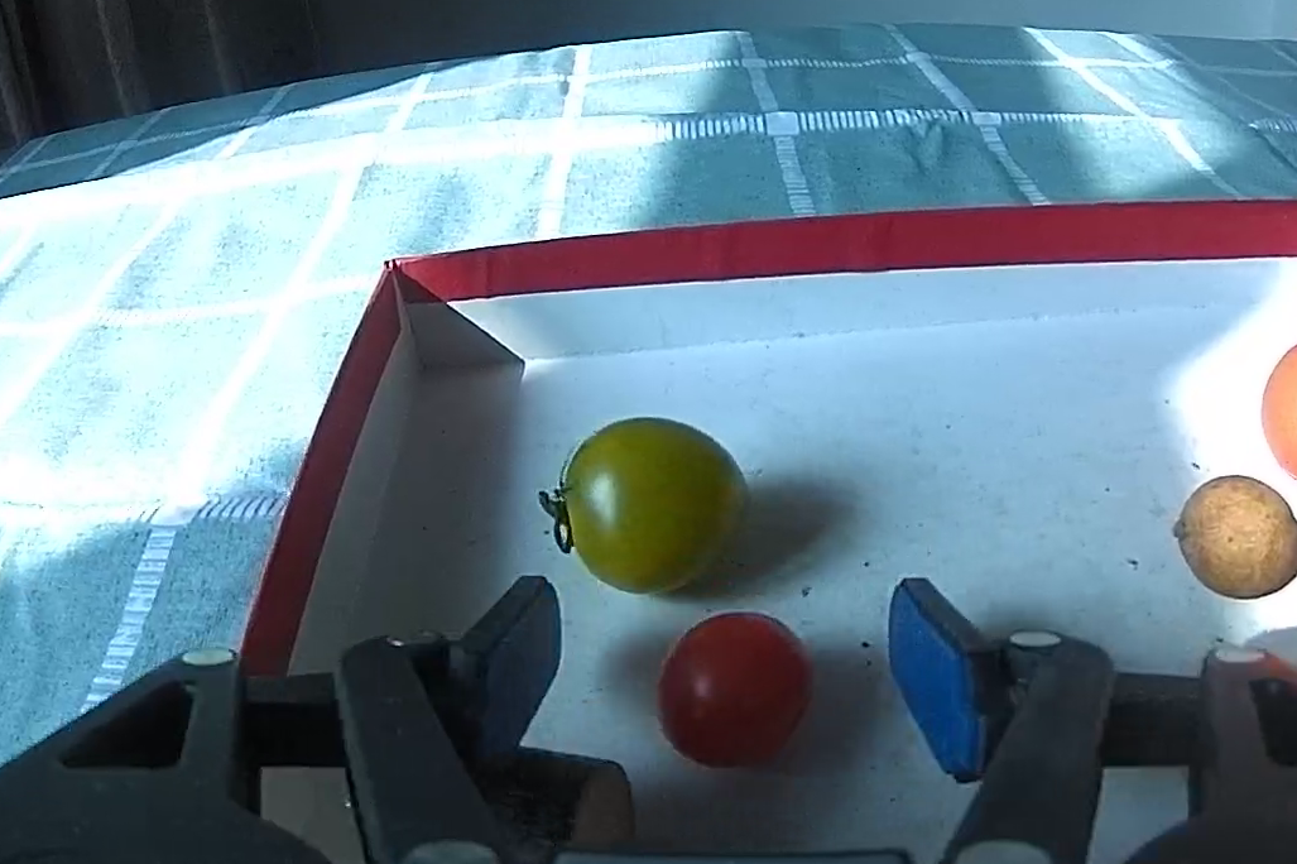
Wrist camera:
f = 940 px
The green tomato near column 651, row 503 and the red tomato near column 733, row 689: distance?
41 millimeters
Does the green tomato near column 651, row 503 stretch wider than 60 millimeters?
no
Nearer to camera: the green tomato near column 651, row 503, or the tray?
the green tomato
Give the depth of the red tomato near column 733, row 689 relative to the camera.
142 millimeters
